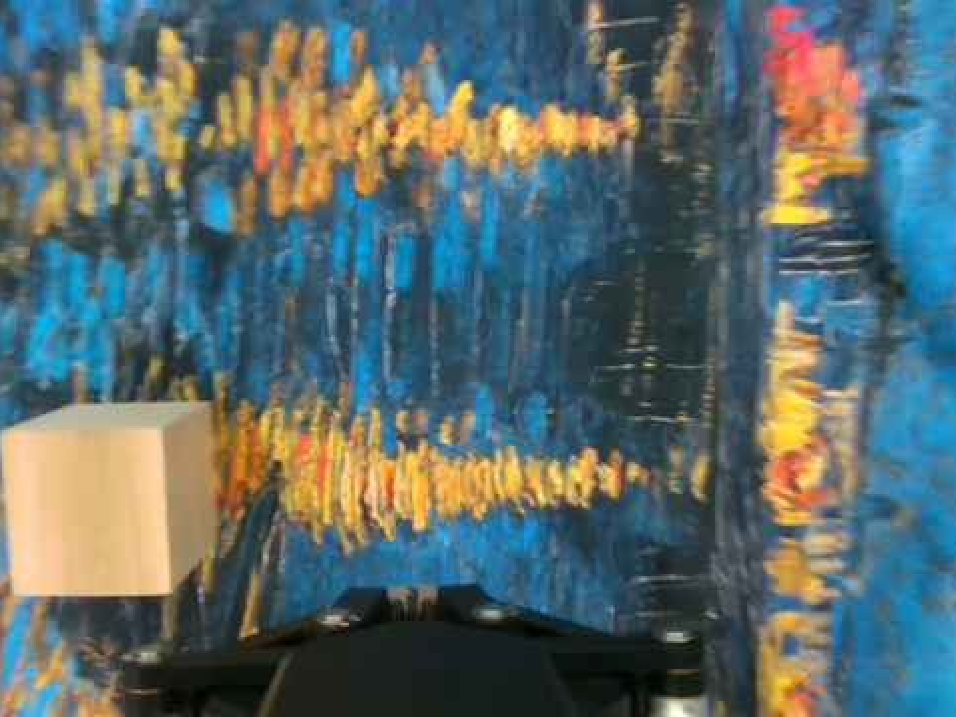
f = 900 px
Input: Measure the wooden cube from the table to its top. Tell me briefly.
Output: As it sits, the wooden cube is 6.1 cm tall.
